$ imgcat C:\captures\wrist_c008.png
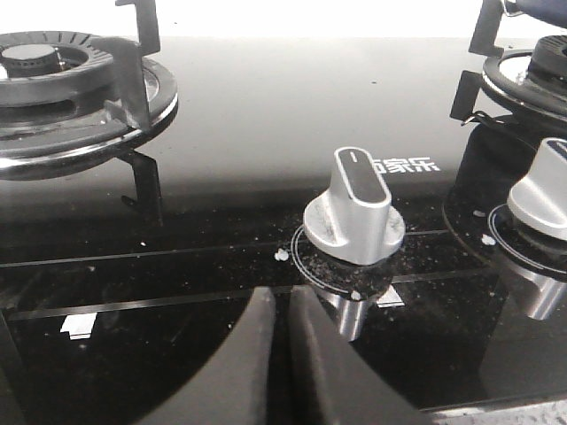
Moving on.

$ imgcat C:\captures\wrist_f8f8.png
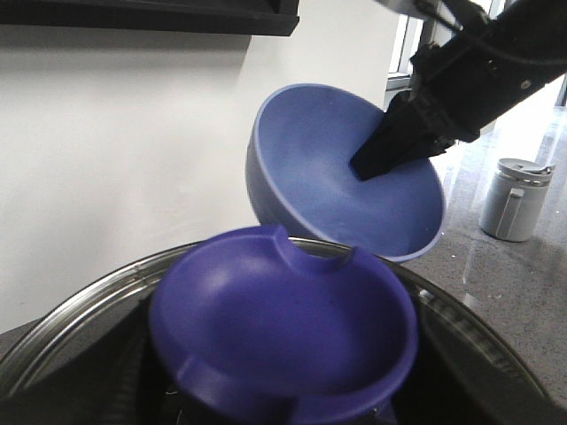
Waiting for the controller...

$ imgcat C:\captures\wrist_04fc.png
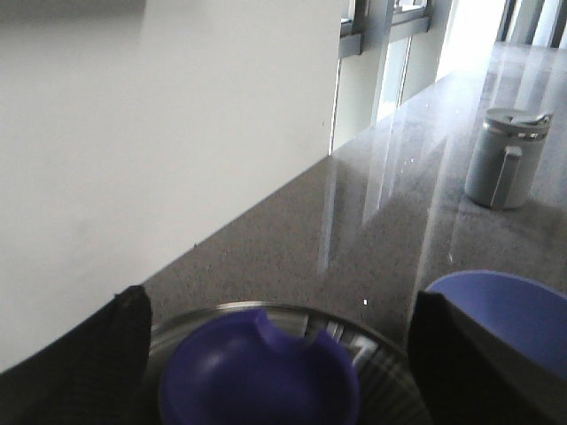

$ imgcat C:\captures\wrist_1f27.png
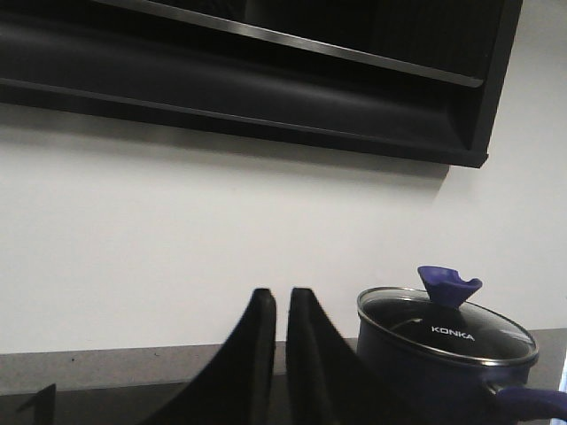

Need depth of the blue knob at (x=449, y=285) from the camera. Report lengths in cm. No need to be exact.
40 cm

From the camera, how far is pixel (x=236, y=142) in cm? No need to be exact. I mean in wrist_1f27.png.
59 cm

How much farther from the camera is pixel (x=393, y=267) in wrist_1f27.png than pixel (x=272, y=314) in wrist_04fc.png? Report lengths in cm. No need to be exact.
49 cm

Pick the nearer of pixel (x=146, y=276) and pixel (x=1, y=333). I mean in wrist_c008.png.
Pixel (x=1, y=333)

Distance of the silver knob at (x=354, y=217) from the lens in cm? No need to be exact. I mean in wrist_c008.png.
17 cm

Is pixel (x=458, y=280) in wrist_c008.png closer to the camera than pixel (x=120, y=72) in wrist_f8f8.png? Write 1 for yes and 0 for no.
1

